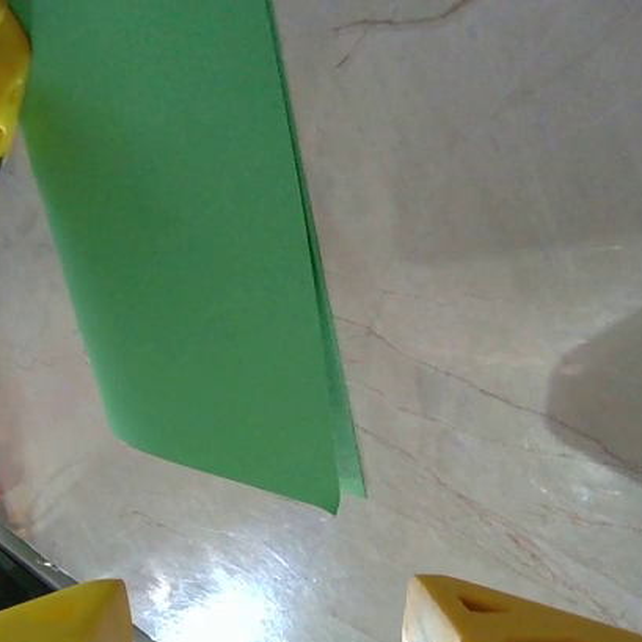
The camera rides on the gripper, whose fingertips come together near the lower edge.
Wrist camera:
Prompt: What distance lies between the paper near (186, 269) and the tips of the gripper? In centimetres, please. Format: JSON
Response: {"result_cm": 8.4}

